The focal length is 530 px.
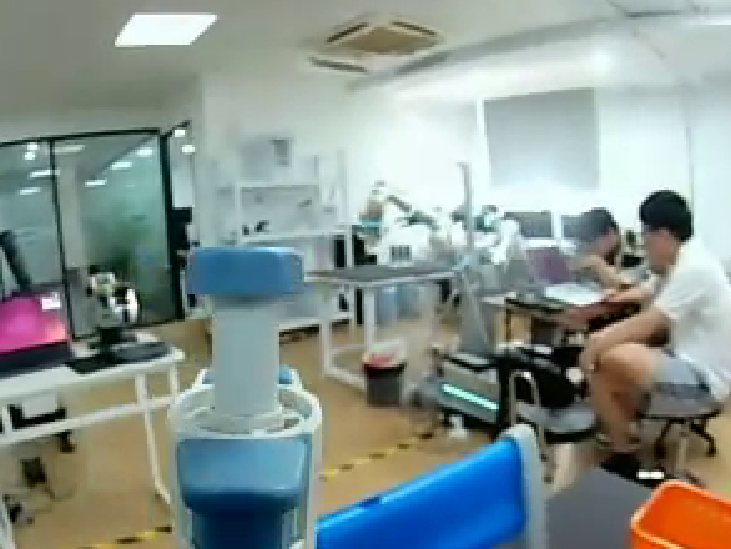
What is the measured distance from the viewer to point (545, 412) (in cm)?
160.3

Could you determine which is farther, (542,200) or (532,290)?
(542,200)

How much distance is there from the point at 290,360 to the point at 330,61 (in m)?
2.67

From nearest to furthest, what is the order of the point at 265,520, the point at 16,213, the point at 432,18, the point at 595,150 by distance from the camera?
1. the point at 265,520
2. the point at 432,18
3. the point at 16,213
4. the point at 595,150

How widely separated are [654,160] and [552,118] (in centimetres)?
125.3

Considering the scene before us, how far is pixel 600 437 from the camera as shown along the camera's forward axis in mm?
2484

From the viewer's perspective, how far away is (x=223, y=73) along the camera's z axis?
4.60 m

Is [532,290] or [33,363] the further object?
[532,290]

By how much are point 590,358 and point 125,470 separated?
223.6cm

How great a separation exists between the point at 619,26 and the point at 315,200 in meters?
3.23

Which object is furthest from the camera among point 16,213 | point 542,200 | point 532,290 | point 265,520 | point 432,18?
point 542,200

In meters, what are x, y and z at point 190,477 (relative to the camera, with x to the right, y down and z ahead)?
(-0.024, 0.028, 0.066)

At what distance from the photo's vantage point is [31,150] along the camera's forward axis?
4647 mm

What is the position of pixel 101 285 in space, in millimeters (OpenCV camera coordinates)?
(-956, 19, 1769)

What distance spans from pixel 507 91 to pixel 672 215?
4.03 meters

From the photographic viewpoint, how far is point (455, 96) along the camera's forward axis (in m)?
6.05

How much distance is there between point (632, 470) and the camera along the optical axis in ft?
7.33

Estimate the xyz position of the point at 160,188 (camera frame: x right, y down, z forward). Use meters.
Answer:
(-2.230, -1.023, 5.597)

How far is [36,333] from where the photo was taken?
5.513 feet

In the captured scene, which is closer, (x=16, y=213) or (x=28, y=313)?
(x=28, y=313)

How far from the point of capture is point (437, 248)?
2957mm

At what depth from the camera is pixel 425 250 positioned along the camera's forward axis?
3926mm

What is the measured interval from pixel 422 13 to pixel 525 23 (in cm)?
82.7
